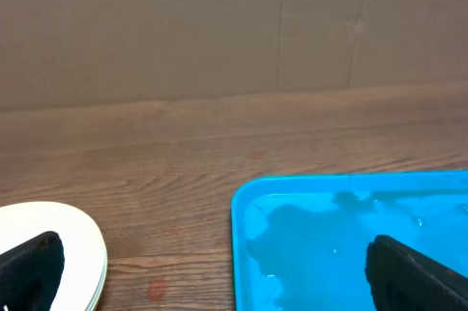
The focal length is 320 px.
What is the separation between the fingertips and the light blue plate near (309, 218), in mm?
It measures 253 mm.
